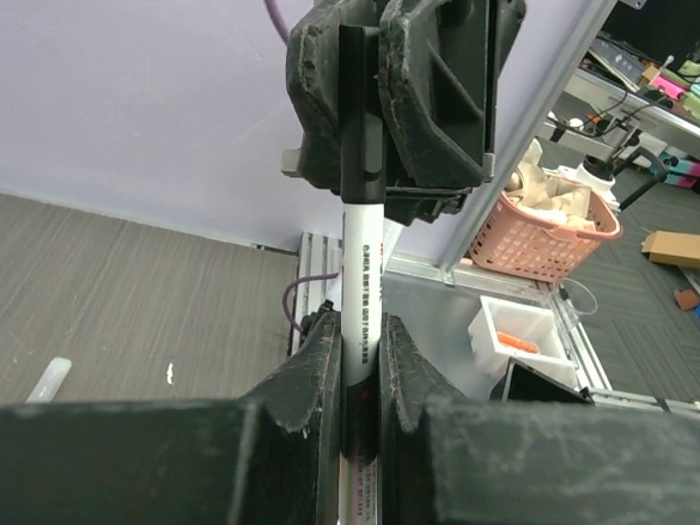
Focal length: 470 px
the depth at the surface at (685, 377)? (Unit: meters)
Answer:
About 2.256 m.
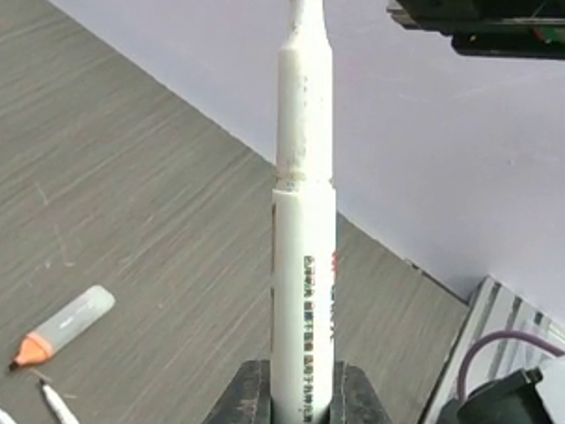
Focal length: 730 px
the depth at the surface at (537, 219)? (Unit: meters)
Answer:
About 0.773 m.
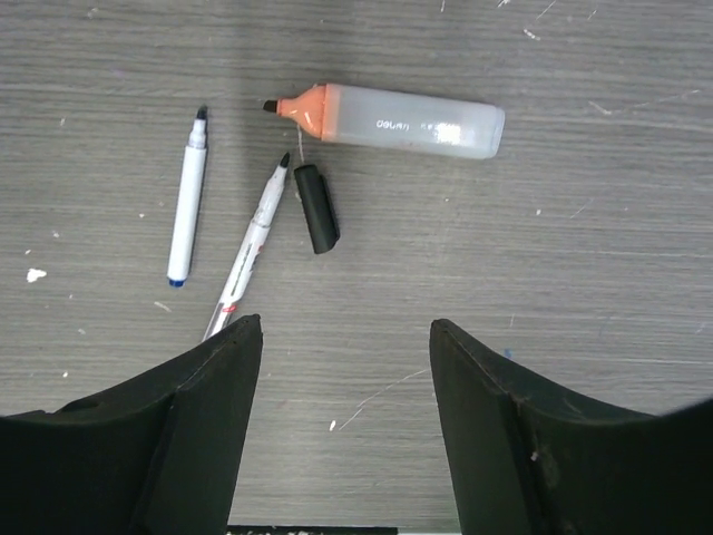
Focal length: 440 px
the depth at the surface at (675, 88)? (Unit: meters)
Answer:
About 0.197 m.
